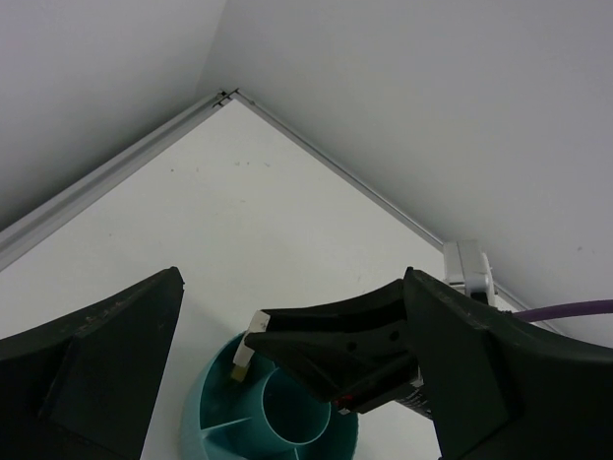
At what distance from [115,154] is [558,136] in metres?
0.713

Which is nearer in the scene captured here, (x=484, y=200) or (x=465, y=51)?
(x=465, y=51)

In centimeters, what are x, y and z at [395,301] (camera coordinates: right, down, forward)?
(6.4, 5.2, 27.6)

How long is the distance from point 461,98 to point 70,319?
655mm

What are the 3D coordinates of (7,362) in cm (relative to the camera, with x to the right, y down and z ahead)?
(-5.0, 2.2, 6.5)

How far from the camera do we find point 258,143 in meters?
0.646

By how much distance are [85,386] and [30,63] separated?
42.1cm

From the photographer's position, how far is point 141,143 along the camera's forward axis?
570 mm

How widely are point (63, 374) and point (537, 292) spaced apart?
2.896 feet

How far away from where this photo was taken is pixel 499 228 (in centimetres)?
73.1

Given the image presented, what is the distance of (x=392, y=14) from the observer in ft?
1.929

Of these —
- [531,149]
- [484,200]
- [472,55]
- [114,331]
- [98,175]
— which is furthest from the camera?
[484,200]

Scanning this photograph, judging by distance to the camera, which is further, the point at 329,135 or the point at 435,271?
the point at 329,135

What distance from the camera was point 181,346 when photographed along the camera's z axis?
0.408m

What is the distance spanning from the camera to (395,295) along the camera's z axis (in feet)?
0.915

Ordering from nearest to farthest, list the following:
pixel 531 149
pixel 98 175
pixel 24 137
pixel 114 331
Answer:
pixel 114 331 → pixel 24 137 → pixel 98 175 → pixel 531 149

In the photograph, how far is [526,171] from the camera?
2.132 feet

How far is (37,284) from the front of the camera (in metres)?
0.378

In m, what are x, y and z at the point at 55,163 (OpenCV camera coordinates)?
(-0.329, -0.088, 0.504)

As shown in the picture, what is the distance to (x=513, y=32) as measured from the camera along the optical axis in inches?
21.35

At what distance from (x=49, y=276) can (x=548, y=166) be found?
0.721 metres

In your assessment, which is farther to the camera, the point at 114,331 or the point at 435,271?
the point at 435,271

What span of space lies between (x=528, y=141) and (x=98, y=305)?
0.684m
